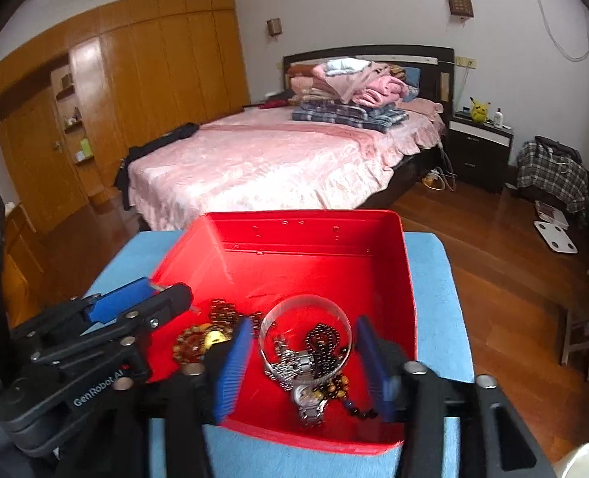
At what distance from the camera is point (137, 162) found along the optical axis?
4.199 feet

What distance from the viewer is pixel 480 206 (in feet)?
4.07

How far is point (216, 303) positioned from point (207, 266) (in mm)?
79

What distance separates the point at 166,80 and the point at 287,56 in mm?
1480

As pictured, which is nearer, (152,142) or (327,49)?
(152,142)

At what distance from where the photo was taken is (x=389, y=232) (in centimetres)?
25.5

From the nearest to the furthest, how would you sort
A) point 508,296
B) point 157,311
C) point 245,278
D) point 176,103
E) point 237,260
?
point 157,311 < point 245,278 < point 237,260 < point 508,296 < point 176,103

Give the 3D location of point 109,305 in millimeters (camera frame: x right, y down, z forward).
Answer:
(-127, 42, 132)

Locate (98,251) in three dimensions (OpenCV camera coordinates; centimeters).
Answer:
(-160.6, 6.8, 159.5)

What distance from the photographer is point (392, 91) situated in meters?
1.00

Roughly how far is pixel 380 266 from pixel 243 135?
1.14 metres

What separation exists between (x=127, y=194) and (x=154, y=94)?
1.65m

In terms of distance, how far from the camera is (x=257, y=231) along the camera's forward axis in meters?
0.32

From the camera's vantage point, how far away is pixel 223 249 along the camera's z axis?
0.35 metres

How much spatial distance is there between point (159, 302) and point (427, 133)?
1.75 metres

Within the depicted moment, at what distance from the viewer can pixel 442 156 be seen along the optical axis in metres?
1.50

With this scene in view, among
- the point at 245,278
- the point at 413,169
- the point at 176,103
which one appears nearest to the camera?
the point at 245,278

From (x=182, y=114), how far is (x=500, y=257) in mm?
3416

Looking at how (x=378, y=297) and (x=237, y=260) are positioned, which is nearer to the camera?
(x=378, y=297)

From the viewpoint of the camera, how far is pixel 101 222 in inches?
80.80

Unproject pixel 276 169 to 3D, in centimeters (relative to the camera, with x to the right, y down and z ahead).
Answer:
(-5.6, -21.5, 74.8)

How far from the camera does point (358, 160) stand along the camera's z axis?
3.180 ft

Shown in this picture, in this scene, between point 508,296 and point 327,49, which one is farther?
point 327,49
